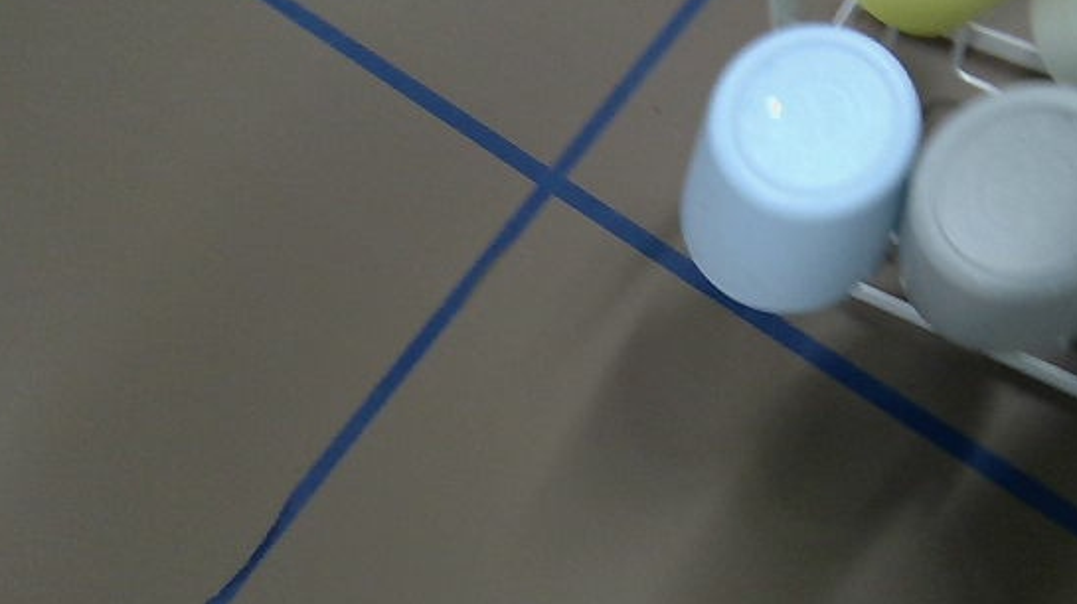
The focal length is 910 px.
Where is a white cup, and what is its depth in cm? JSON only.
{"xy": [805, 149], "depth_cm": 25.1}
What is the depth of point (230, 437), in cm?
44.4
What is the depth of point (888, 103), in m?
0.248
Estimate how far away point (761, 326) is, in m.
0.399
